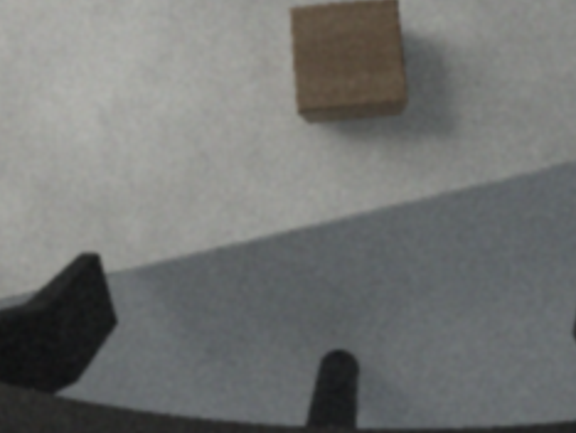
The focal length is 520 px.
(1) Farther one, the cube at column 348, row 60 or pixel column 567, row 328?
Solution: pixel column 567, row 328
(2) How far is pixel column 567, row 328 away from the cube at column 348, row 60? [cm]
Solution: 110.2cm
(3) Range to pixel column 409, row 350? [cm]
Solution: 111.6cm
